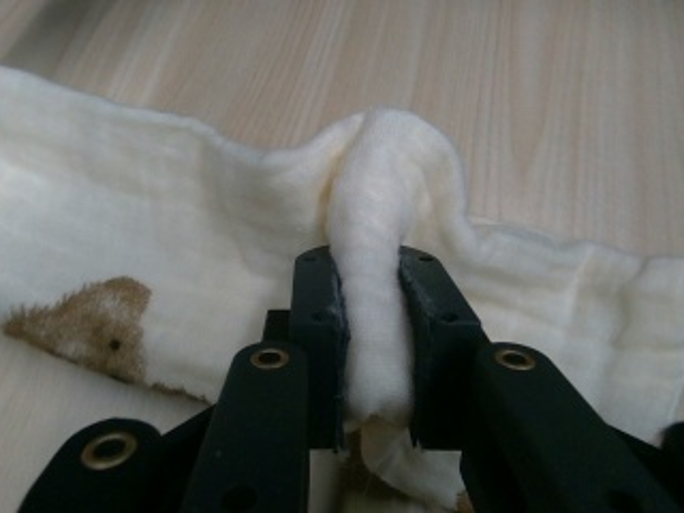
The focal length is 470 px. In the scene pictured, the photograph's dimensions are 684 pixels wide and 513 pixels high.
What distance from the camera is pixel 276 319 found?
84mm

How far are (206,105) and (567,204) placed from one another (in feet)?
0.389

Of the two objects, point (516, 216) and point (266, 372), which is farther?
point (516, 216)

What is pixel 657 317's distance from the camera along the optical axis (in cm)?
10.0

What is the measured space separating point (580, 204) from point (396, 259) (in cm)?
8.3

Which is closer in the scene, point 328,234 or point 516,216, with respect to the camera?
point 328,234

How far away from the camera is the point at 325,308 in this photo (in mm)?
76

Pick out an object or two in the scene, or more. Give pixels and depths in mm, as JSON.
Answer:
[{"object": "fluffy cream cloth", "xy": [135, 244], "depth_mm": 98}]

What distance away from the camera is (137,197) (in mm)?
103

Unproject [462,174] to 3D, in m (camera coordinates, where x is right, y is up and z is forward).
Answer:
(0.030, 0.020, 0.116)

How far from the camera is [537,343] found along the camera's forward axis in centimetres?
9.9

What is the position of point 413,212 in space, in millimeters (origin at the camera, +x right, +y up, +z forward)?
(16, 10, 108)

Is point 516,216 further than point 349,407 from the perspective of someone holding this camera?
Yes

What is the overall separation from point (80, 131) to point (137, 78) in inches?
2.10

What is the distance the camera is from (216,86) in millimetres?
153

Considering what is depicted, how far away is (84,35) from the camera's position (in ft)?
0.515

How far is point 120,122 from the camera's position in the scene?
0.107 metres

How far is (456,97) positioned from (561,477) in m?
0.137
